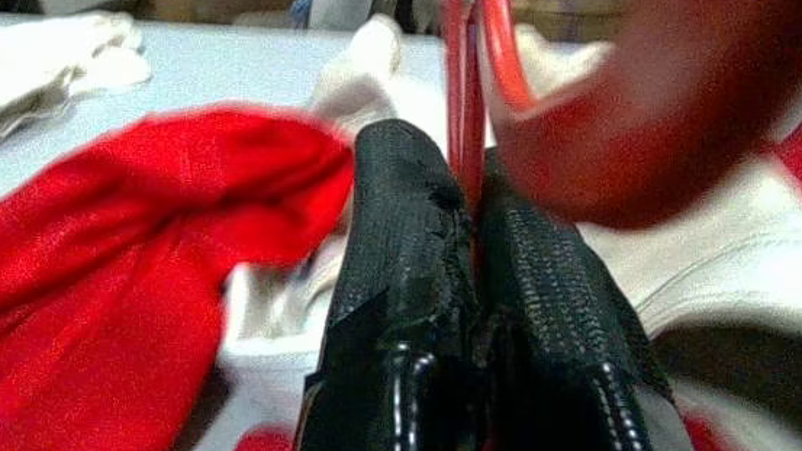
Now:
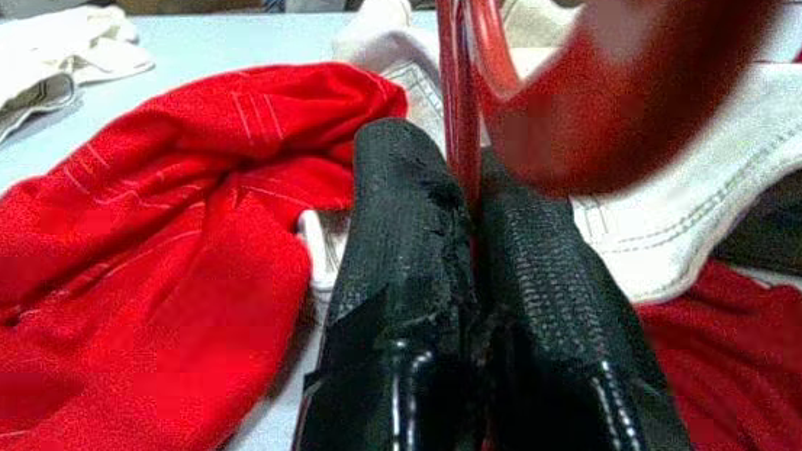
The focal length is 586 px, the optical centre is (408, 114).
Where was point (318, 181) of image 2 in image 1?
[256, 234]
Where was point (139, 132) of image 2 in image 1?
[83, 172]
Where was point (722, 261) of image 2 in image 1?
hidden
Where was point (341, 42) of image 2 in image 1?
[323, 78]
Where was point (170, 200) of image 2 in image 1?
[101, 246]
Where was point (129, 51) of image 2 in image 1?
[130, 62]
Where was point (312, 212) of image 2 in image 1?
[244, 267]
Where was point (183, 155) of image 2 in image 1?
[123, 199]
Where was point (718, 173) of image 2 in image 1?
[637, 286]
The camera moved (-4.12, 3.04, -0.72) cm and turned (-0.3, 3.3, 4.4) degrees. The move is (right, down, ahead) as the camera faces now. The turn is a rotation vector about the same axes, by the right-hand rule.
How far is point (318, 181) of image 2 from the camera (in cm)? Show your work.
Match in image 1: (256, 234)
Lens distortion: small
Without the rotation = (256, 234) rotated by (0.3, -3.3, -4.4) degrees = (229, 246)
Parallax in x = 229 - 318 = -89 px
Pixels from centre = 229 - 408 = -179 px
Depth = (focal length * move right - pixels from centre * move ahead) / parallax = (586 * (-4.12) - (-179) * (-0.72)) / (-89) = (-2414.32 - 128.88) / (-89) = -2543.2 / (-89) = 28.6 cm
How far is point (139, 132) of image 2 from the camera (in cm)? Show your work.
Match in image 1: (83, 172)
Lens distortion: small
Without the rotation = (83, 172) rotated by (0.3, -3.3, -4.4) degrees = (43, 198)
Parallax in x = 43 - 139 = -96 px
Pixels from centre = 43 - 408 = -365 px
Depth = (focal length * move right - pixels from centre * move ahead) / parallax = (586 * (-4.12) - (-365) * (-0.72)) / (-96) = (-2414.32 - 262.8) / (-96) = -2677.12 / (-96) = 27.9 cm
